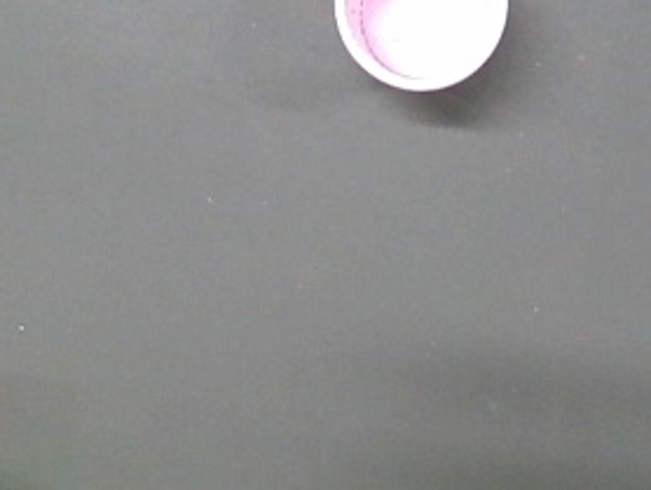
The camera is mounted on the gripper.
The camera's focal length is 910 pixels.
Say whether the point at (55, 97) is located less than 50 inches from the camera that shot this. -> yes
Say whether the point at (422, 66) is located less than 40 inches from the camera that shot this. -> yes
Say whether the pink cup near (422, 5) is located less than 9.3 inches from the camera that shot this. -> no
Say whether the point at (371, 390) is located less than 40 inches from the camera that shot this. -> yes
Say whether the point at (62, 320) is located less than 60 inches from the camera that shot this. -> yes
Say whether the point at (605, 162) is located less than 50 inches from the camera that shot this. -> yes
